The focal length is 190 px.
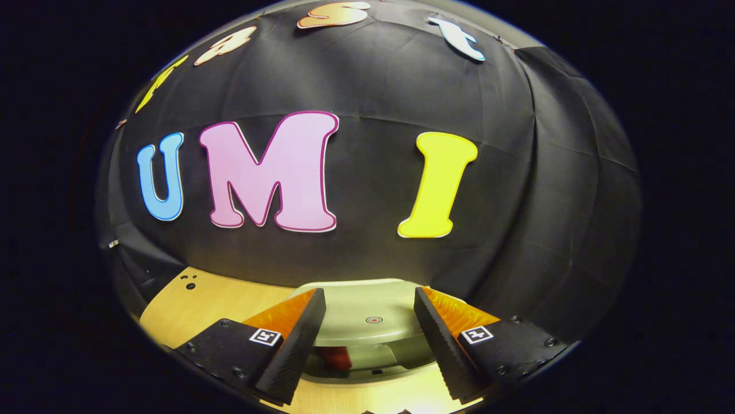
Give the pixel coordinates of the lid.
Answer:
[367,314]

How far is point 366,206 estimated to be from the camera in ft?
1.398

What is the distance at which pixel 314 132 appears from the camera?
339mm

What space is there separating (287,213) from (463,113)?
51.0cm

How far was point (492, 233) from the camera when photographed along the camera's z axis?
1.636 ft

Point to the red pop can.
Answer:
[336, 356]

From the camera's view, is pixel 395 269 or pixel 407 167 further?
pixel 395 269

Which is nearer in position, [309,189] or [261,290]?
[309,189]

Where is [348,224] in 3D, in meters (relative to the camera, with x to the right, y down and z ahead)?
(-0.045, 0.032, 0.444)

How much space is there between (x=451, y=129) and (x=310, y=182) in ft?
1.157

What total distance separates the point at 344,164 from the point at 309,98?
188 mm

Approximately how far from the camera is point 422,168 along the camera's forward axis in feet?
1.287

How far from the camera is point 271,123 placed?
314mm

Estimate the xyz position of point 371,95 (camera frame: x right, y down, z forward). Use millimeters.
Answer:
(10, -283, 317)

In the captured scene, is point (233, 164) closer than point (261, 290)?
Yes

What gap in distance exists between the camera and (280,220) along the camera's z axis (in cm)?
41.9

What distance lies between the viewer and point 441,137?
356mm

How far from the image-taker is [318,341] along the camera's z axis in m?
0.111

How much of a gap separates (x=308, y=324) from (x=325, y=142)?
0.360 metres
